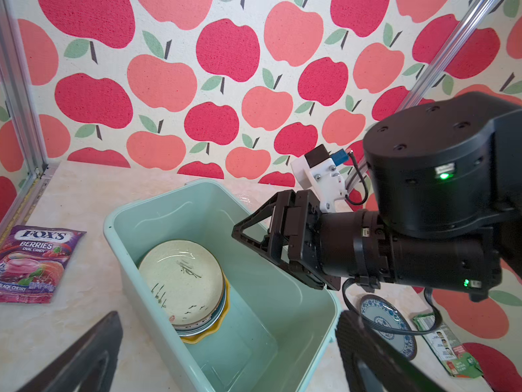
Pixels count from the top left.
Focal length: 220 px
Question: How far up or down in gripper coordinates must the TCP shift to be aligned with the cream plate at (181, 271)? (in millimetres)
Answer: You'd move 272 mm down.

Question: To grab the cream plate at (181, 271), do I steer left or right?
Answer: Should be left.

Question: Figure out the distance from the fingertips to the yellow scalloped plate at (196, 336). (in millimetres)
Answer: 386 mm in a straight line.

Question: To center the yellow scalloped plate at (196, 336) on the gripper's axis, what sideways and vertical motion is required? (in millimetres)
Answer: Go 60 mm left and 324 mm down.

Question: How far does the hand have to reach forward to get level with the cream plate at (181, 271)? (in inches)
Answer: I'd say 12 in.

